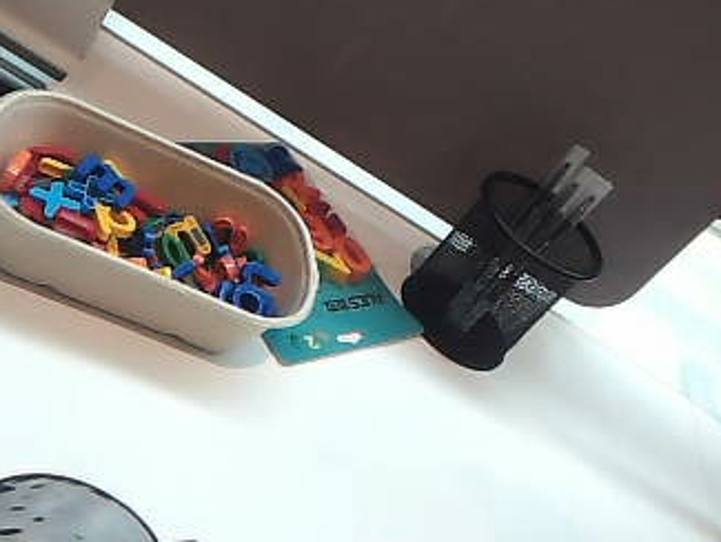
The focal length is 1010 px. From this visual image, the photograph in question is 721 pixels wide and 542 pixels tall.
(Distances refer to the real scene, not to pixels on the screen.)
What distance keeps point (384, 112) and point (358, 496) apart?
279mm

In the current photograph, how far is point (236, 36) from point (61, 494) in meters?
0.43

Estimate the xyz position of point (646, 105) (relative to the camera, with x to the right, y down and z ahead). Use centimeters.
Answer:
(18.4, -10.7, 65.9)

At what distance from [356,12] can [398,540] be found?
1.091 ft

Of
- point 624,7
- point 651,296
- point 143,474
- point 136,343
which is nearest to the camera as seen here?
point 143,474

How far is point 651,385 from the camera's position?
0.78m

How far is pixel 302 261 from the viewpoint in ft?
1.82

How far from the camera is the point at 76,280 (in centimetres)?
48.4

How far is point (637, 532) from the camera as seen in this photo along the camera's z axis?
0.64 meters

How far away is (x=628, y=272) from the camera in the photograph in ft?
2.40

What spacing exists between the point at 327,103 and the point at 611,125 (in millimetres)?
190

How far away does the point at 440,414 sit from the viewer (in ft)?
2.01

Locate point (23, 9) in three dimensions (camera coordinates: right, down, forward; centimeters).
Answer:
(-22.0, -17.0, 63.8)

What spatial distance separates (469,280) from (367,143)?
0.436ft

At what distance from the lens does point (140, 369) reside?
498 mm

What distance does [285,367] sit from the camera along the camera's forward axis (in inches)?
22.08

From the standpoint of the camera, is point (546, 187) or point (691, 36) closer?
point (691, 36)

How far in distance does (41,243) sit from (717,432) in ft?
1.79

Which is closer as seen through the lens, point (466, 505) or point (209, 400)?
point (209, 400)

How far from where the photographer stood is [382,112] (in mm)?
691

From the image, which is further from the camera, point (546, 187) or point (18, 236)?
point (546, 187)

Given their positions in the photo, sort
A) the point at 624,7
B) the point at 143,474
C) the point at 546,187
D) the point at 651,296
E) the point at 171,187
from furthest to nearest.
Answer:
the point at 651,296 → the point at 546,187 → the point at 624,7 → the point at 171,187 → the point at 143,474

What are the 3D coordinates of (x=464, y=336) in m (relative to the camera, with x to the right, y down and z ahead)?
(0.066, 0.041, 0.654)
